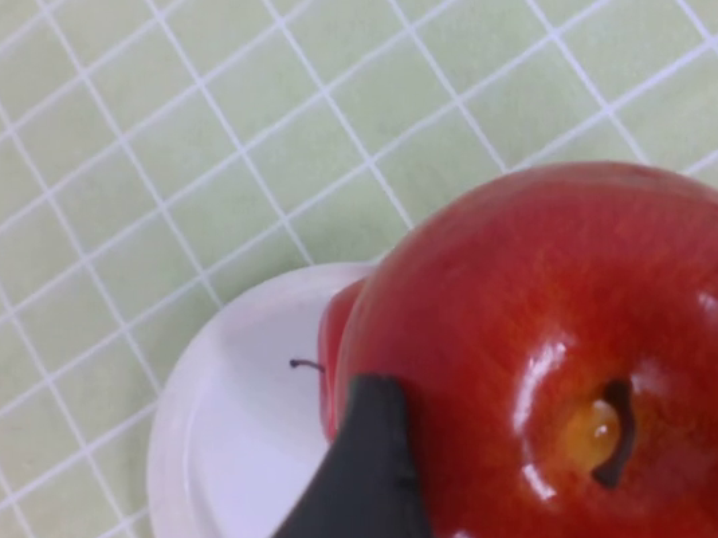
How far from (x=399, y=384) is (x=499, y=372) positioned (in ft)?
0.047

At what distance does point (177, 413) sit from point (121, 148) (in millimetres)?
135

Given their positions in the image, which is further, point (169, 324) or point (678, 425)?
point (169, 324)

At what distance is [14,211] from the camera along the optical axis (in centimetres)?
41.1

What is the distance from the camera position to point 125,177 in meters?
0.398

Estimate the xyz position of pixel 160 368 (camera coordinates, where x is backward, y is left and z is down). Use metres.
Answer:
(-0.387, 0.095, 0.048)

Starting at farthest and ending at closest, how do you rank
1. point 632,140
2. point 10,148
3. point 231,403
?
point 10,148 → point 231,403 → point 632,140

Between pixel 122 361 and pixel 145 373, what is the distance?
14 mm

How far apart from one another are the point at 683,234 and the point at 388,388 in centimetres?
4.3

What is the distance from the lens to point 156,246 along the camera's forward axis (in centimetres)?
39.1

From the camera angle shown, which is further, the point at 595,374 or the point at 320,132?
the point at 320,132

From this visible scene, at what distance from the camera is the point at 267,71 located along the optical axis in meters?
0.384

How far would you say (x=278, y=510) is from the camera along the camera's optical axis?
367mm

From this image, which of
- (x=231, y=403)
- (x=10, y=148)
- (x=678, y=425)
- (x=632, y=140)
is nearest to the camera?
(x=678, y=425)

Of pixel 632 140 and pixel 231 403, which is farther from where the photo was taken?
pixel 231 403

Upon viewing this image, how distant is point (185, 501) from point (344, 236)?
141mm

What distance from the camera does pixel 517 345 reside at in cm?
10.3

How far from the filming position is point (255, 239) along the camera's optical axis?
1.247 feet

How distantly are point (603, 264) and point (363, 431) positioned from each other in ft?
0.127

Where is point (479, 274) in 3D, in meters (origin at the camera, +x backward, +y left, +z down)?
(-0.107, -0.016, 0.001)

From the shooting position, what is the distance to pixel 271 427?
369 mm

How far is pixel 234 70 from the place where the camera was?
388 mm

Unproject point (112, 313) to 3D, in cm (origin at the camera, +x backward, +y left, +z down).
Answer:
(-39.5, 12.1, 2.2)
